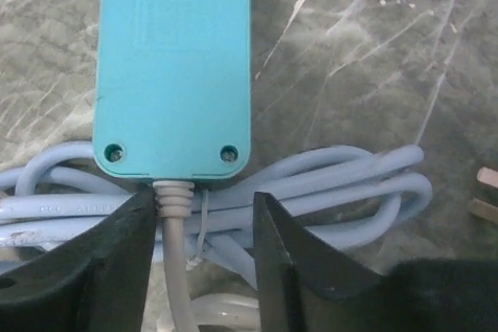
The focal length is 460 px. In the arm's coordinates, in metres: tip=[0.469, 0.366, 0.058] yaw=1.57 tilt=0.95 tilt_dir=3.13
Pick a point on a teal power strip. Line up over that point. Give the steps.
Teal power strip: at (173, 104)
Going straight down, the gripper lands at: (205, 200)
Error right in the image: about -0.010 m
Error up in the image: about 0.031 m
Image right, in the arm's axes = (cos(yaw), sin(yaw)) = (cos(1.57), sin(1.57)) = (0.001, 1.000)
Image up, in the arm's axes = (-sin(yaw), cos(yaw)) = (-1.000, 0.001)
Move = error right * image right + error up * image up = -0.010 * (0.001, 1.000) + 0.031 * (-1.000, 0.001) = (-0.031, -0.010) m
New position = tip + move = (0.469, 0.366) + (-0.031, -0.010) = (0.438, 0.356) m
Distance to move = sqrt((-0.031)^2 + (-0.010)^2) = 0.033 m
Lined up to begin with (within 0.02 m)? 0.033 >= 0.02, so no
